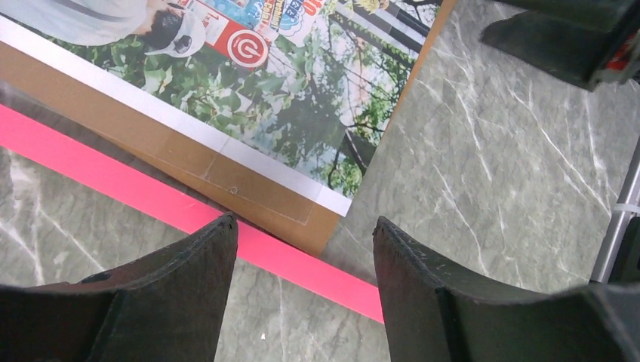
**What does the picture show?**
A gripper is above a grey marbled surface with a pink strip and a printed picture of leaves on a brown board.

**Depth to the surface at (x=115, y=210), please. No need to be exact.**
About 21 centimeters from the camera.

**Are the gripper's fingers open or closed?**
The fingers are open, with a gap between them.

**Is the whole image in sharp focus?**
No, the dark gripper parts near the camera are blurry, while the printed sheet is clearer.

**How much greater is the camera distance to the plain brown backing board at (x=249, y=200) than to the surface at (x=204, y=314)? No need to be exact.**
The plain brown backing board at (x=249, y=200) is 12 centimeters farther back.

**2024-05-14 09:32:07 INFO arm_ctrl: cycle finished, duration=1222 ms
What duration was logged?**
1222 ms

